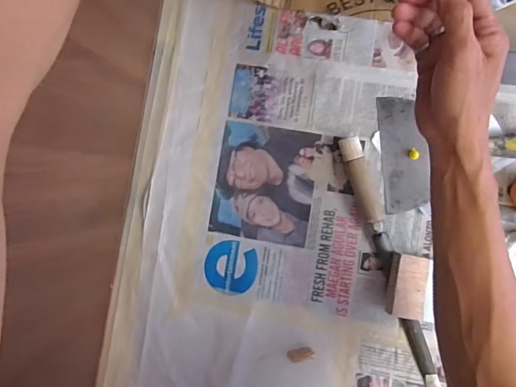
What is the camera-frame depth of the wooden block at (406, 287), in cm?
50.5
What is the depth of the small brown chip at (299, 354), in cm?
52.2
